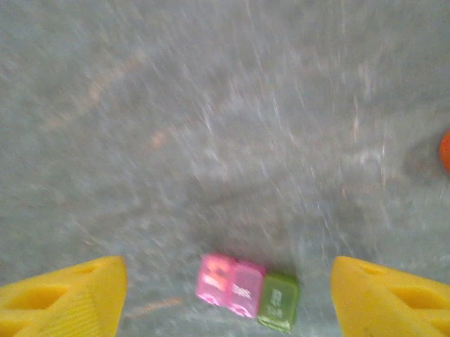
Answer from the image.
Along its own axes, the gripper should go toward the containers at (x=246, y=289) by 0.6in to the right and 4.8in down.
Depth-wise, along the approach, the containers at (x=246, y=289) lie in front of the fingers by 3.7in.
